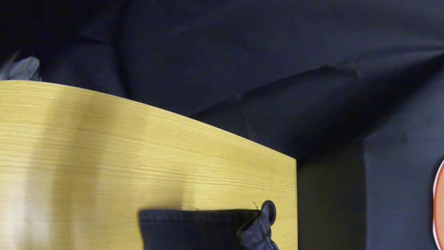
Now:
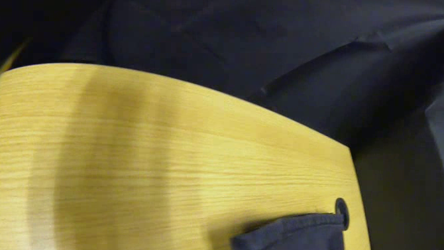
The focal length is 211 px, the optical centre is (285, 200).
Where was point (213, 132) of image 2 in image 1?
[170, 145]
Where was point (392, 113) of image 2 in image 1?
[340, 136]
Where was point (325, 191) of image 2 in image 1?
[255, 193]
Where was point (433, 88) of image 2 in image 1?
[384, 119]
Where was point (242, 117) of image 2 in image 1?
[195, 134]
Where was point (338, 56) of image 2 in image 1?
[309, 77]
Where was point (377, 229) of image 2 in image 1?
[304, 232]
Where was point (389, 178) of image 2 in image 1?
[322, 191]
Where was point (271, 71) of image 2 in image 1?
[247, 82]
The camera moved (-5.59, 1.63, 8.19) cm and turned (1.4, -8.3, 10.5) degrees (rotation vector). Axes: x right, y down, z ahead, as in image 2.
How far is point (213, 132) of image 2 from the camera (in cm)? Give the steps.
In image 1: (170, 145)
Lens distortion: too large to triangulate
Depth ~ 14.9 cm
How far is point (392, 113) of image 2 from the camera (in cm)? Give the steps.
In image 1: (340, 136)
Lens distortion: too large to triangulate
Depth ~ 34.9 cm
